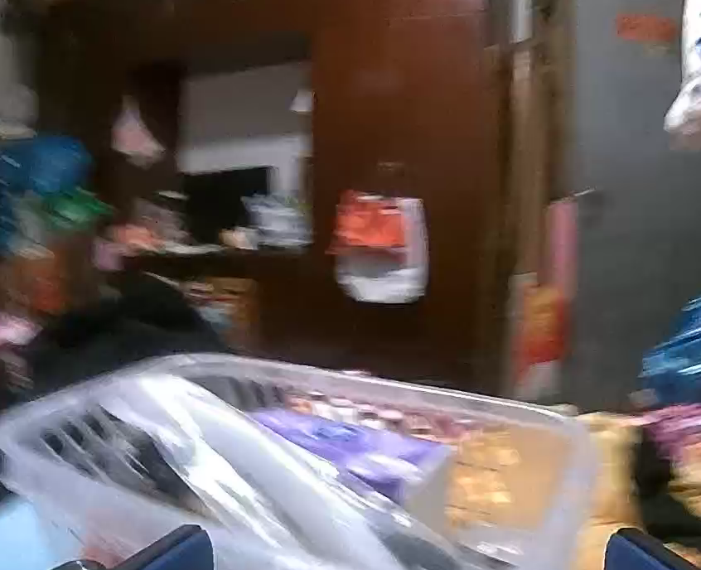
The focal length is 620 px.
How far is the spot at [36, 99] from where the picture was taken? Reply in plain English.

The camera sees the spot at [36, 99] at a depth of 344 cm.

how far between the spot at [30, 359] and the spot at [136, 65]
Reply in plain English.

The distance from the spot at [30, 359] to the spot at [136, 65] is 220 cm.

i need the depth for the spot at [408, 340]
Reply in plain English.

The spot at [408, 340] appears at a camera distance of 262 cm.

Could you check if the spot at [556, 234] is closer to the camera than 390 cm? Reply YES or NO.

YES

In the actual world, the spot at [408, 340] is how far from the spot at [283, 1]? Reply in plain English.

The spot at [408, 340] and the spot at [283, 1] are 167 cm apart.

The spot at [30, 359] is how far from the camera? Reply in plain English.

In camera coordinates, the spot at [30, 359] has a depth of 138 cm.

